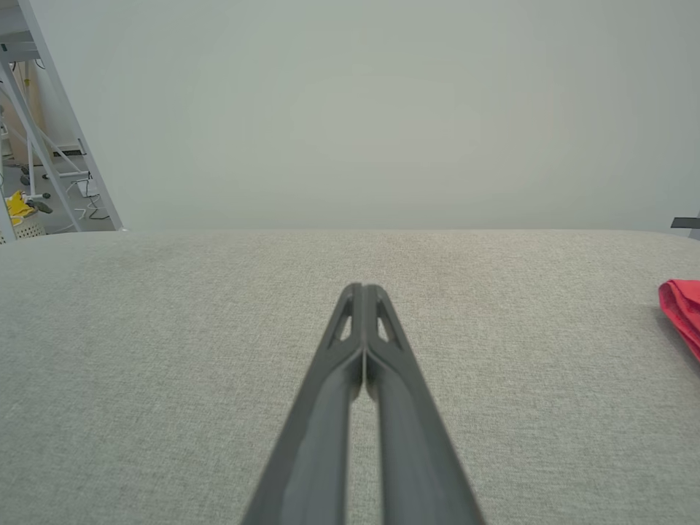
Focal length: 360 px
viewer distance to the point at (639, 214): 0.59 metres
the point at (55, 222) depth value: 1.64 metres
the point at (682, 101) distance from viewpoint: 0.50 metres
